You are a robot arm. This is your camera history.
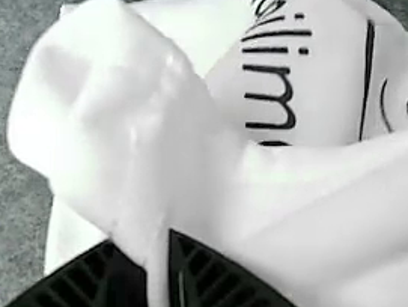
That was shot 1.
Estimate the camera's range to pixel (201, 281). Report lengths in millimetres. 118 millimeters
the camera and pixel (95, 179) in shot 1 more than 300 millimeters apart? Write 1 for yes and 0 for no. 0
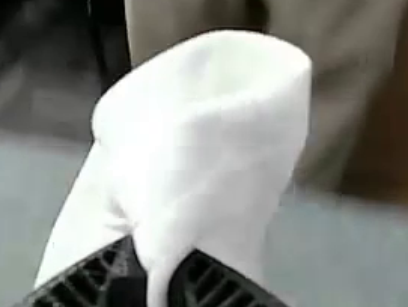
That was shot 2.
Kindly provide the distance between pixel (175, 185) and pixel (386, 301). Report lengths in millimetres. 461 millimeters
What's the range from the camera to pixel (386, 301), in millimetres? 555 millimeters
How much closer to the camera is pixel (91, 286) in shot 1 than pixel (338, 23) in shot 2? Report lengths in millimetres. 723 millimeters
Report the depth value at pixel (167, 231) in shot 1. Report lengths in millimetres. 138 millimeters
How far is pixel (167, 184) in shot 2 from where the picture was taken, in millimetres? 133 millimeters
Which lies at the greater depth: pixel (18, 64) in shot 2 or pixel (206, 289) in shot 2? pixel (18, 64) in shot 2
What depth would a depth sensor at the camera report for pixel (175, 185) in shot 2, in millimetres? 133 millimeters
